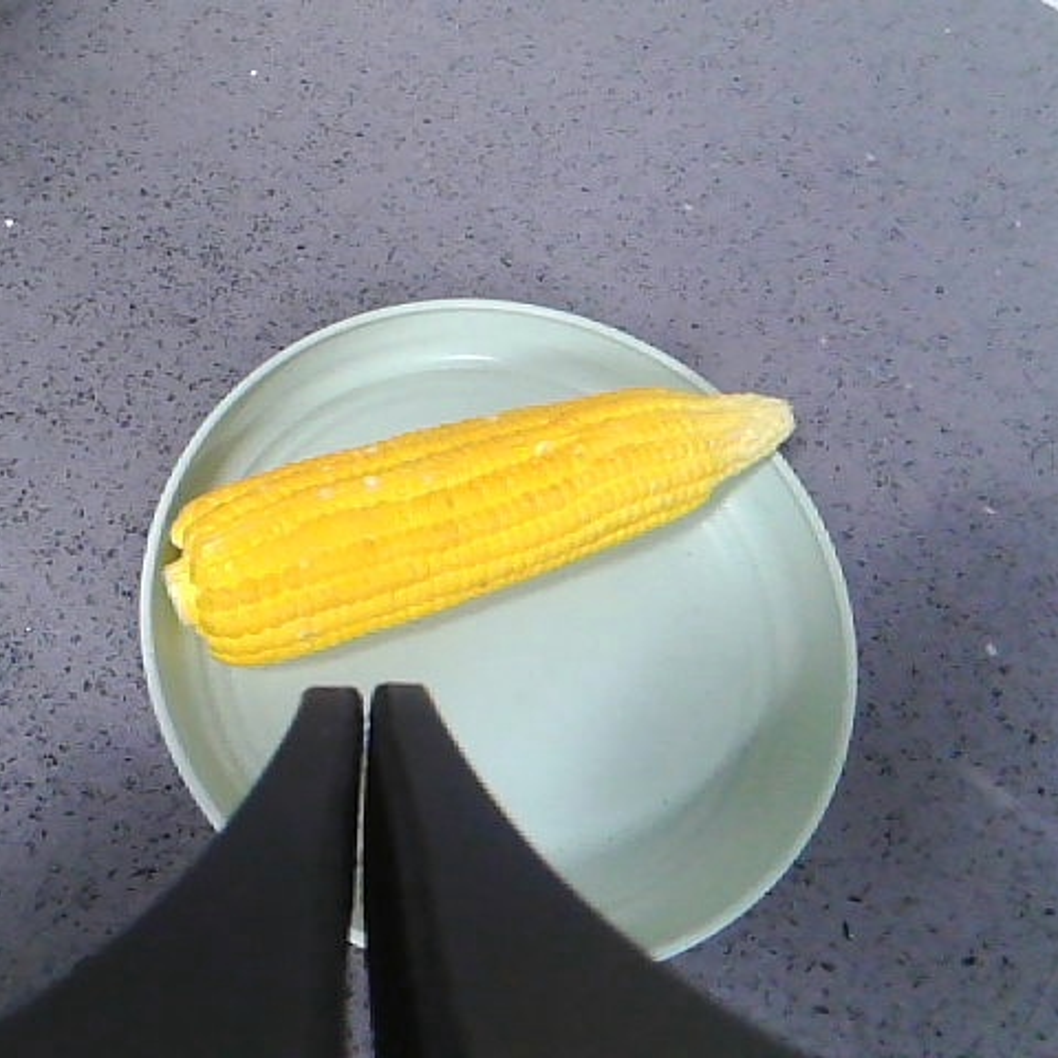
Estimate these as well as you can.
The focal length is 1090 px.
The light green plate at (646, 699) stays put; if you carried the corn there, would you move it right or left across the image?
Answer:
right
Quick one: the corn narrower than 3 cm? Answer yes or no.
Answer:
No.
